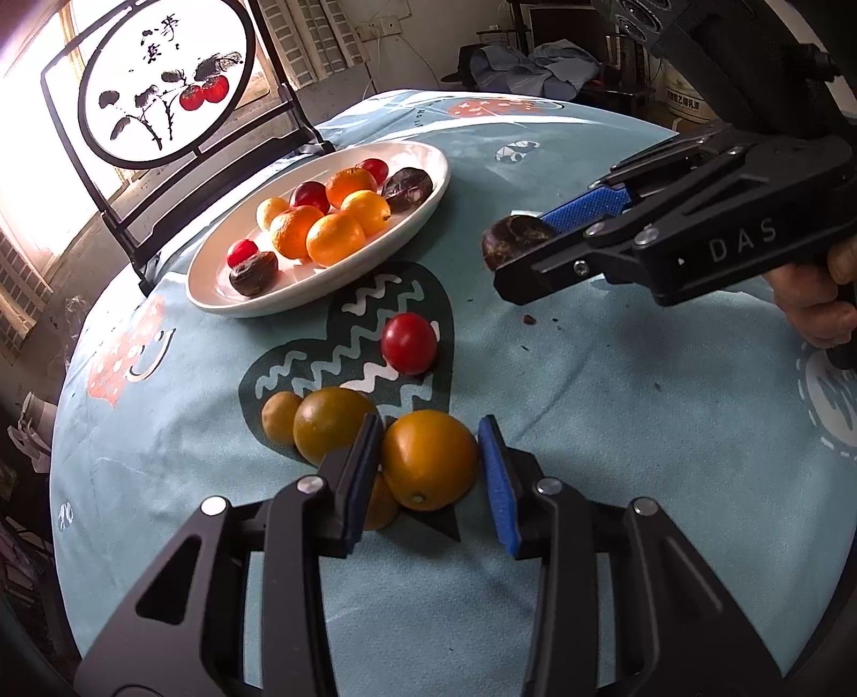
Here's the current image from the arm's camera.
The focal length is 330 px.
Prompt: To drag a selection box from the center of the orange fruit at x=429, y=453 to the center of the red tomato at x=408, y=342 in top-origin pixel coordinates, would the y displacement be positive or negative?
(A) negative
(B) positive
Response: (A) negative

Prompt: A laser rangefinder at the camera fires one pulse that strikes both the orange fruit at x=429, y=453 and the red tomato at x=408, y=342. Does the reflection off the orange fruit at x=429, y=453 come back earlier?
(A) yes
(B) no
Response: (A) yes

